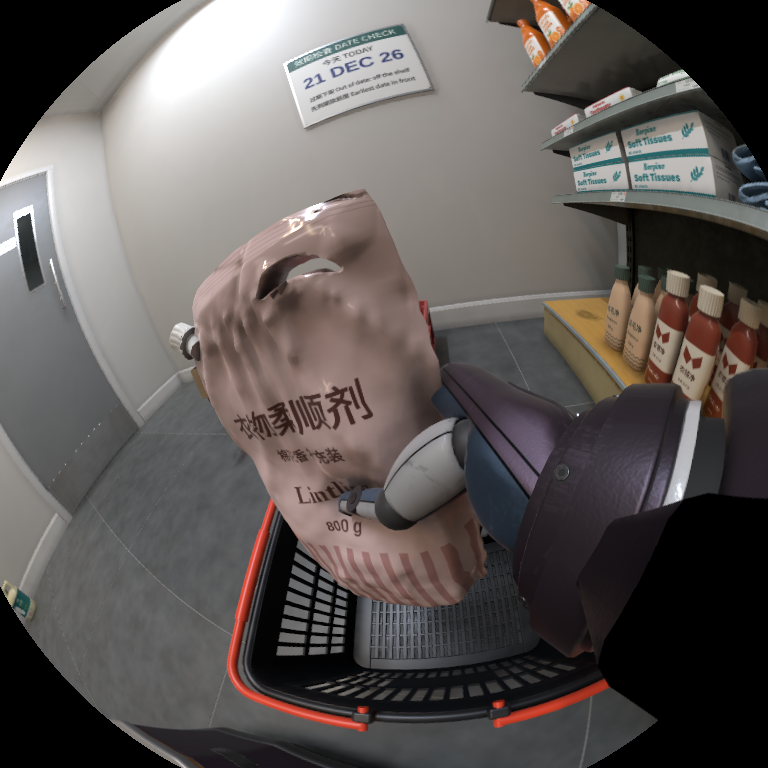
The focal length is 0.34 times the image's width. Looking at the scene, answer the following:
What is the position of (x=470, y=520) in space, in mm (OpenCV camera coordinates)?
(47, 74, 123)

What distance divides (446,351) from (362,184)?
0.710 metres

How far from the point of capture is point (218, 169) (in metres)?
0.743

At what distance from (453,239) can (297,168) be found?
689 millimetres

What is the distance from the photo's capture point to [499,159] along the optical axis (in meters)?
0.632

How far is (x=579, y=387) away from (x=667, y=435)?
723mm

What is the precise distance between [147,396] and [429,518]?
1998mm

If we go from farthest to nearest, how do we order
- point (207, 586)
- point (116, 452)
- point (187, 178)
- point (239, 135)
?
point (116, 452), point (187, 178), point (239, 135), point (207, 586)

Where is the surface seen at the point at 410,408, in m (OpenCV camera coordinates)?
(0.011, 0.010, 0.105)

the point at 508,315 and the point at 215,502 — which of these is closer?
the point at 215,502

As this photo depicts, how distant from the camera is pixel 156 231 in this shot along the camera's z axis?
0.928m

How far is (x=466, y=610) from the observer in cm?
26.4

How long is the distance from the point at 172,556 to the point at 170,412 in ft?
3.615

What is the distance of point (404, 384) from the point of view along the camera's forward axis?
0.334 feet

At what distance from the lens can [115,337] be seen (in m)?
1.027

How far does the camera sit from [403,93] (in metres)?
0.520

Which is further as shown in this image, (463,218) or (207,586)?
(463,218)

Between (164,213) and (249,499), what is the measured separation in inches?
61.24

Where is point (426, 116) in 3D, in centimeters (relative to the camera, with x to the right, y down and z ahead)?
(15.3, -96.0, 57.8)

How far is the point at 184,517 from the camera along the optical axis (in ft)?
1.723

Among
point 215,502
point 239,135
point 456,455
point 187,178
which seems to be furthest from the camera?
point 187,178

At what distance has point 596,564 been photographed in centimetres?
1.8

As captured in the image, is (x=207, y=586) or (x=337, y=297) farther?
(x=207, y=586)
